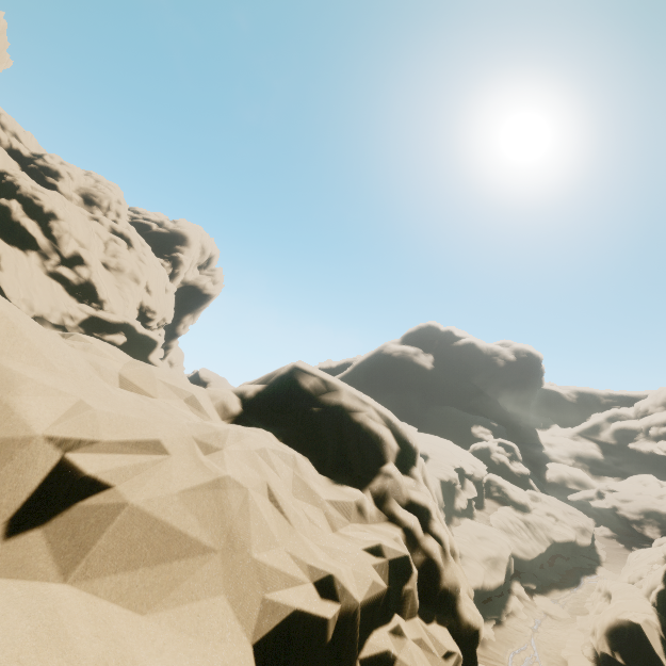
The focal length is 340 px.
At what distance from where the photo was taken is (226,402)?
235 inches

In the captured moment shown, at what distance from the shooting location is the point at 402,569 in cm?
486

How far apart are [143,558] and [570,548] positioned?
50.0m

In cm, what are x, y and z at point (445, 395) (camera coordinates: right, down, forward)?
(2481, 1395, 7476)

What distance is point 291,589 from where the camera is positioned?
10.5 feet

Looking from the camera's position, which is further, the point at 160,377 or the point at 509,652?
the point at 509,652

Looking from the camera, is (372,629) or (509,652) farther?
(509,652)

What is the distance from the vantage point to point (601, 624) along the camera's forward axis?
853 inches

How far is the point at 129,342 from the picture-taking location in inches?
1393

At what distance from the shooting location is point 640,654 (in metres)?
19.3

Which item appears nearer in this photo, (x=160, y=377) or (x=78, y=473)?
(x=78, y=473)

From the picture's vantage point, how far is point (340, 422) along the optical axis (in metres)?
6.69

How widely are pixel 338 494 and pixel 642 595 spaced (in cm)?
3144

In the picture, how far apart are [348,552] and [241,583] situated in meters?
1.62

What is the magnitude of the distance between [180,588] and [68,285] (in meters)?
43.1

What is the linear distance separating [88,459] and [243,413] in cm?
351

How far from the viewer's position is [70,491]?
253cm

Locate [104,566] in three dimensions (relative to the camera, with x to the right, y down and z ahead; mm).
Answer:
(-1573, 1616, 2356)

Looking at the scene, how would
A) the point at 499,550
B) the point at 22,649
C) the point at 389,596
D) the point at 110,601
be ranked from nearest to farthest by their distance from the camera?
the point at 22,649, the point at 110,601, the point at 389,596, the point at 499,550

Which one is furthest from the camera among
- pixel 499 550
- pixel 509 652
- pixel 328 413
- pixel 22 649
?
pixel 499 550

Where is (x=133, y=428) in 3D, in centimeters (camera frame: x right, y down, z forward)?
(-186, 90, 320)

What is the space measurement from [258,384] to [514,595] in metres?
36.5

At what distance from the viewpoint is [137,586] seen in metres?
2.45
